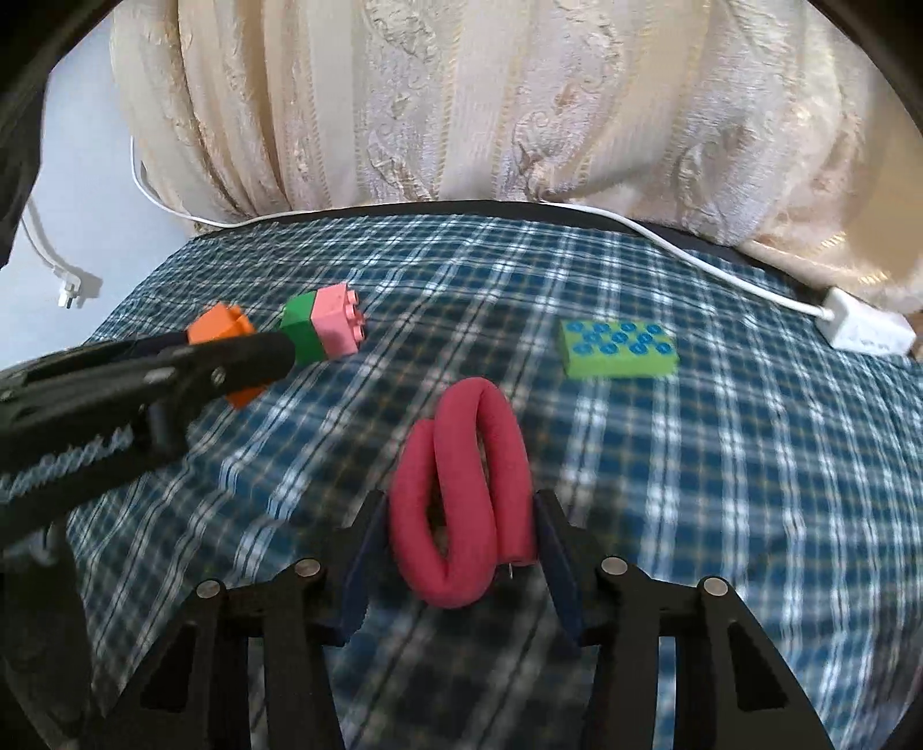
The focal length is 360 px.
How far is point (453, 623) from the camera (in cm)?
10.6
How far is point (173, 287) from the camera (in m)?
0.336
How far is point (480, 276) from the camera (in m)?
0.239
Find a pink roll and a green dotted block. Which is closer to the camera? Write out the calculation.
Pink roll: at (488, 522), depth: about 10.2 cm
Green dotted block: at (594, 347), depth: about 16.5 cm
Depths: 10.2 < 16.5
Closer: pink roll
